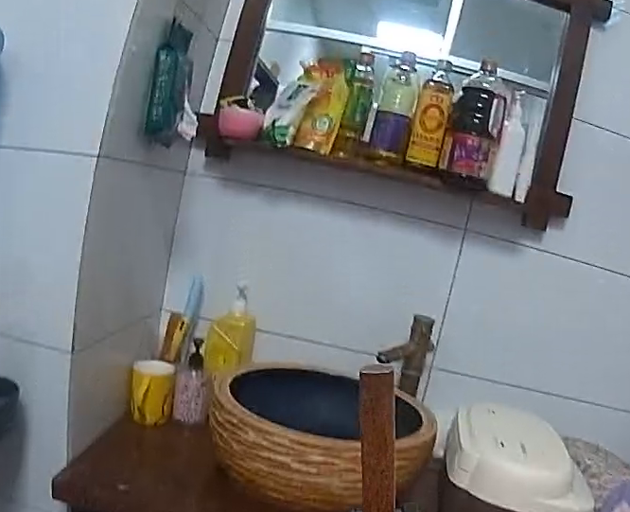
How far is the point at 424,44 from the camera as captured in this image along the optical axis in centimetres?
117.1

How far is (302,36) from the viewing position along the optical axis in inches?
47.16

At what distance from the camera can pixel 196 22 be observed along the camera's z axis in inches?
41.31

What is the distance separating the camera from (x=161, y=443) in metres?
0.988

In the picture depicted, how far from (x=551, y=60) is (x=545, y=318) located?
1.874ft

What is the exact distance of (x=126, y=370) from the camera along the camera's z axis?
3.510ft

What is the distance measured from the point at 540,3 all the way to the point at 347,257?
0.708 meters

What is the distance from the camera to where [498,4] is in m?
1.144

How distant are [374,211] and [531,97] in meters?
0.419

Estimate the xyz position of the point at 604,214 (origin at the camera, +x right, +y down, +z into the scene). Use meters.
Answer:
(0.615, -0.111, 1.142)

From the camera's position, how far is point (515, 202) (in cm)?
108.3

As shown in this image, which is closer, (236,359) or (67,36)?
(67,36)

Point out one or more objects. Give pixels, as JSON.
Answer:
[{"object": "brown wooden chopstick", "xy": [378, 460]}]

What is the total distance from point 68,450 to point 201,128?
67.7 cm

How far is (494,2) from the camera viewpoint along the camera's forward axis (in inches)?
45.08

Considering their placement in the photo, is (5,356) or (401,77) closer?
(5,356)

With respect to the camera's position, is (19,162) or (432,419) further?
(432,419)

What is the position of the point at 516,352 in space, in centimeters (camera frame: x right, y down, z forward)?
(43.0, 19.9, 118.0)
